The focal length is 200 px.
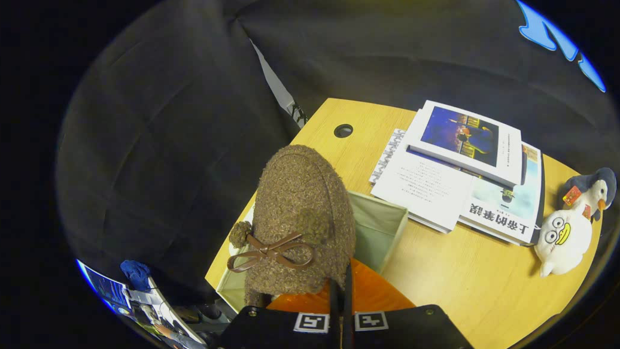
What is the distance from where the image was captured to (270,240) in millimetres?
117

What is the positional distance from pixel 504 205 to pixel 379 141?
364 millimetres

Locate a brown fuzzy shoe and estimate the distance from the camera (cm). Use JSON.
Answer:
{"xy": [303, 217], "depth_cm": 11.9}

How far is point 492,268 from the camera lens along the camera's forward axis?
0.686ft

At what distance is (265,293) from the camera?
9.6cm

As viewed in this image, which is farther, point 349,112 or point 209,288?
point 209,288

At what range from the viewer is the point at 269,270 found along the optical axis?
0.10 meters

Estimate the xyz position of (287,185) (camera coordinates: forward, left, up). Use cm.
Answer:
(13.5, 1.6, -0.8)

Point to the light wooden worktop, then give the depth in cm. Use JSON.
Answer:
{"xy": [479, 284], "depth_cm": 20.7}

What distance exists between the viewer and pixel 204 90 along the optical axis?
631 mm

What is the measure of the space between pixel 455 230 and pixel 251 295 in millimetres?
379

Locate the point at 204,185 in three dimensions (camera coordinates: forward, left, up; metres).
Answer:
(0.808, 0.487, -0.052)

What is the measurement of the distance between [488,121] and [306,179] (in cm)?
43.1

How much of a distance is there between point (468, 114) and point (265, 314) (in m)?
0.50

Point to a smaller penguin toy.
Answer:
(596, 191)

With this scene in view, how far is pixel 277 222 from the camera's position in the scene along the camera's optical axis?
0.400ft

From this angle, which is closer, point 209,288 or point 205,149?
point 205,149

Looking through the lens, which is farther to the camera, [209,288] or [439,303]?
[209,288]

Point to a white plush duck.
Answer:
(563, 235)

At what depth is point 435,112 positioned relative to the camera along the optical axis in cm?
35.1

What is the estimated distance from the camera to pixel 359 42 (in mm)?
436
